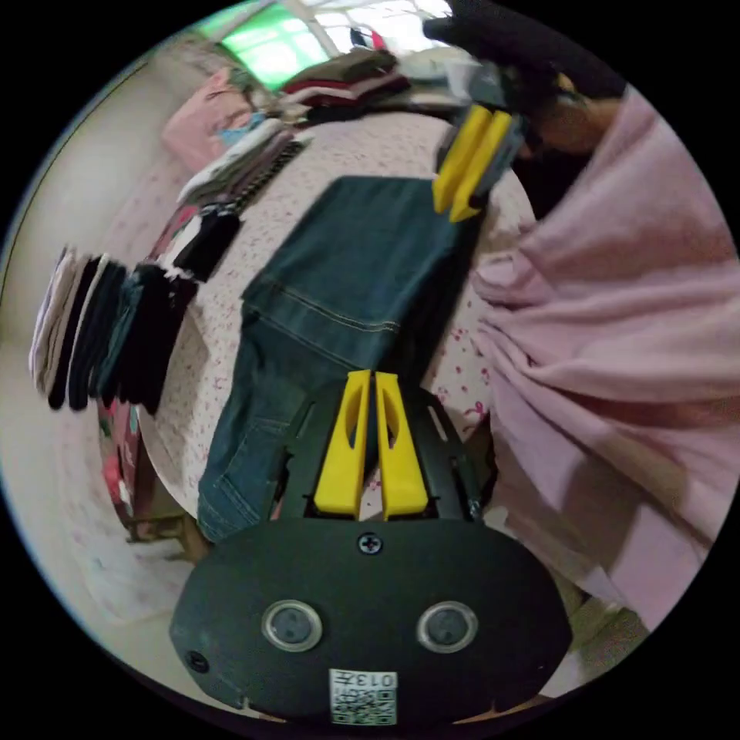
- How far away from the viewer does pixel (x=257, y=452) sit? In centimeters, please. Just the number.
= 25.3
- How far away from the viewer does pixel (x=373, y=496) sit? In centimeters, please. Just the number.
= 21.9
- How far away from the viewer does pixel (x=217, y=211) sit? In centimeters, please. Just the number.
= 42.2
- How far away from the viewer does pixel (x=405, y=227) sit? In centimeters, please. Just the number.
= 24.0
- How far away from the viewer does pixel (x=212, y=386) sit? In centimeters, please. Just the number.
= 33.2
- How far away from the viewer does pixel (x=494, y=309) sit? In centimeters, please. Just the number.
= 21.0
